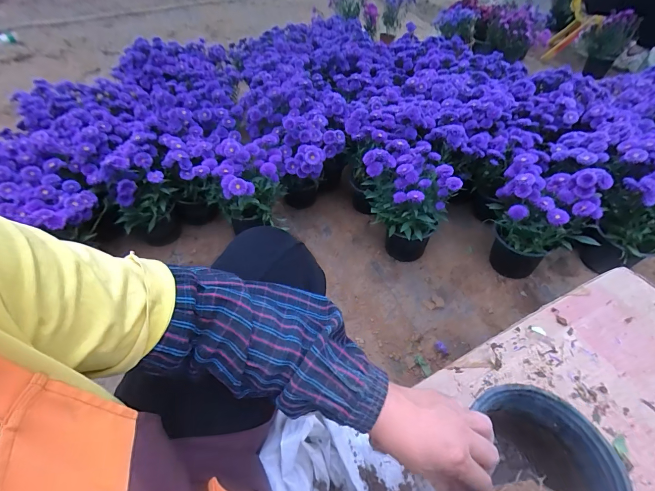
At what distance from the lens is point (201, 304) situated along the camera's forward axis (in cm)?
31.5

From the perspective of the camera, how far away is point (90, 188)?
2.836 feet

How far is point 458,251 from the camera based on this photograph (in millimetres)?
1057

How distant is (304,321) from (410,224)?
0.579 metres

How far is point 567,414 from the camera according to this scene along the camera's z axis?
0.374 meters

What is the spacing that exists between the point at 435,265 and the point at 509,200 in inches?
10.90

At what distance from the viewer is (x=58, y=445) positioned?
0.193 m

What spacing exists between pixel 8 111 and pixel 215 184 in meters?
1.841

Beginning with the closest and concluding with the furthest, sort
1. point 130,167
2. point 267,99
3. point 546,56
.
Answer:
point 130,167 < point 267,99 < point 546,56

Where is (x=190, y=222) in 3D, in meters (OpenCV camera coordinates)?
(-0.454, -0.074, 1.092)

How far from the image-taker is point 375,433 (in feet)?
1.070

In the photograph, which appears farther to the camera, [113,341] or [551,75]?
[551,75]

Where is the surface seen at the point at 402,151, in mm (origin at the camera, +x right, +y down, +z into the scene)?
(205, -258, 910)

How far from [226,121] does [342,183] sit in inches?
17.84

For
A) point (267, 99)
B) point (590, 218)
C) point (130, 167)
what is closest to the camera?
point (590, 218)

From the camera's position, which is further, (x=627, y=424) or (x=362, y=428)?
(x=627, y=424)

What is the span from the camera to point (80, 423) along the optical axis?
20.9 cm

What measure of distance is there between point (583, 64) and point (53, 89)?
9.347 ft

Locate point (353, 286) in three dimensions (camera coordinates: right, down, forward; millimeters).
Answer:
(74, 118, 955)

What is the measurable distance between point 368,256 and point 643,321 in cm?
62.5

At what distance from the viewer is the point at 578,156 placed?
86.2 cm

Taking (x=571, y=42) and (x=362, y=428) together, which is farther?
(x=571, y=42)

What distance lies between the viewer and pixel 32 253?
0.206 metres
